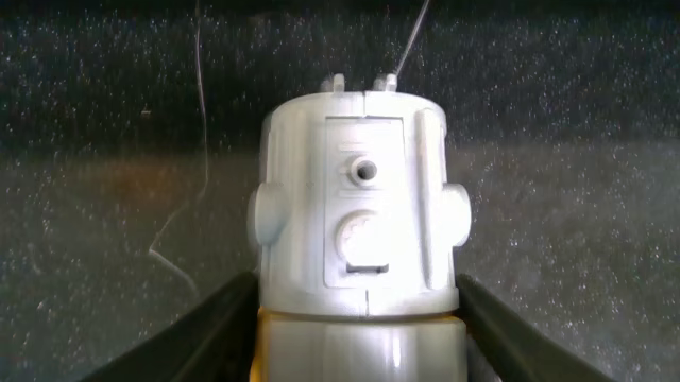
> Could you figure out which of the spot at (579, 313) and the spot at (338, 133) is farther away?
The spot at (579, 313).
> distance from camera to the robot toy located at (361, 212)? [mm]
74 mm.
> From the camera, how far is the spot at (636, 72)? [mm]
172 mm.
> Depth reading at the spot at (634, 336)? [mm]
139 mm.
